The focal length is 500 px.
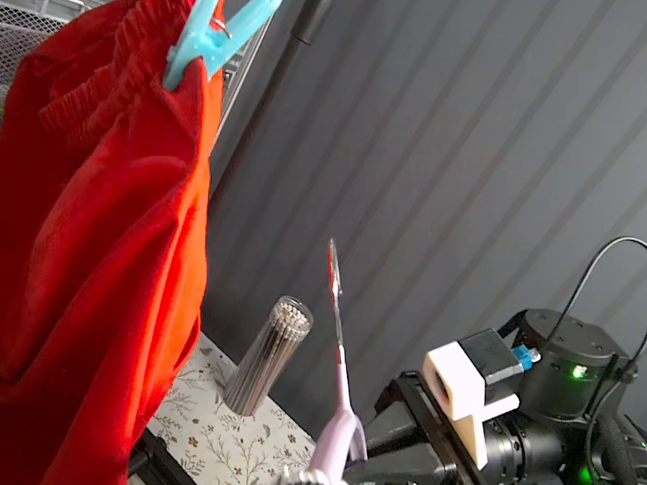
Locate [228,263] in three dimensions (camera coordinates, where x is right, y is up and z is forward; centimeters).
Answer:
(-19.3, -3.9, 97.3)

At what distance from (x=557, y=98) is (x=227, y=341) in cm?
67.4

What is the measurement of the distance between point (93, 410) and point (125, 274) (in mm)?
55

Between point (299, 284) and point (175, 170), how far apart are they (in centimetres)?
77.2

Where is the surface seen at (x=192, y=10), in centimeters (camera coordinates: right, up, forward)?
(-4.9, 8.0, 18.0)

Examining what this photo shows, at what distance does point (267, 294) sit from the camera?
949 mm

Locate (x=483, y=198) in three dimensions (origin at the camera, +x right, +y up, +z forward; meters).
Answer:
(0.226, 0.061, 0.797)

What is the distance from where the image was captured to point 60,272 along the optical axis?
0.195m

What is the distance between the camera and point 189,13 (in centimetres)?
20.0

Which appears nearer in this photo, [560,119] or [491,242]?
[560,119]

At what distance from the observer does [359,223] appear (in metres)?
0.869

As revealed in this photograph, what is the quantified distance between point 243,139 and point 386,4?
0.396 m

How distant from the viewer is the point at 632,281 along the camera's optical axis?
75.3 cm

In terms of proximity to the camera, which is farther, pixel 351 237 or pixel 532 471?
pixel 351 237

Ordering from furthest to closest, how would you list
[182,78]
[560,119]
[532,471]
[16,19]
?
[560,119] > [16,19] > [532,471] > [182,78]

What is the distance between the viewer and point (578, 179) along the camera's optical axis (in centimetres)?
75.4

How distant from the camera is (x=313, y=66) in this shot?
0.858m

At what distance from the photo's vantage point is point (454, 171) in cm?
80.6

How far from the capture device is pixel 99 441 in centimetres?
18.6

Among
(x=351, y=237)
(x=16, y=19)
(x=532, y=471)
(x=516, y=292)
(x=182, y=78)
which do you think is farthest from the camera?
(x=351, y=237)

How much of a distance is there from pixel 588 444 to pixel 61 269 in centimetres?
37.9

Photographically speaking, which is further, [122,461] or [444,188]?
[444,188]

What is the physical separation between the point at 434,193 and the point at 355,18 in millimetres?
290
